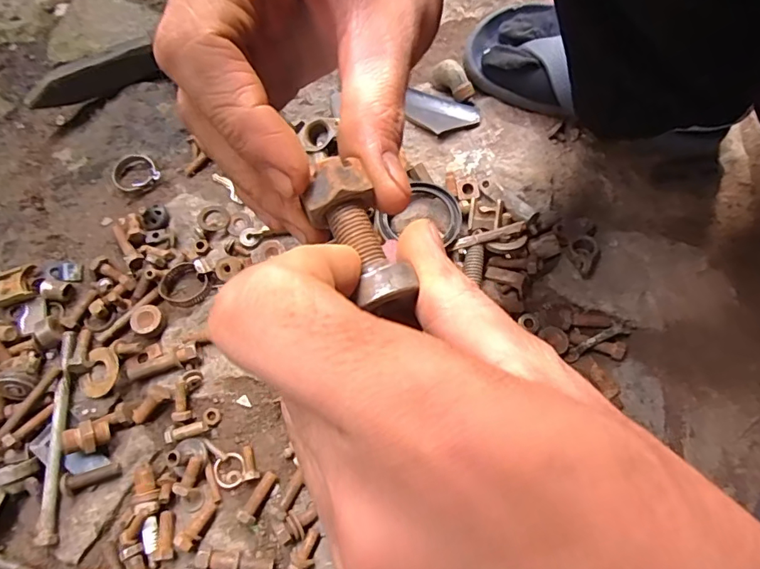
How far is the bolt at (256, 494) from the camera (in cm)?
37.0
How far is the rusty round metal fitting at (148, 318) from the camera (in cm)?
41.5
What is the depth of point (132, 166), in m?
0.47
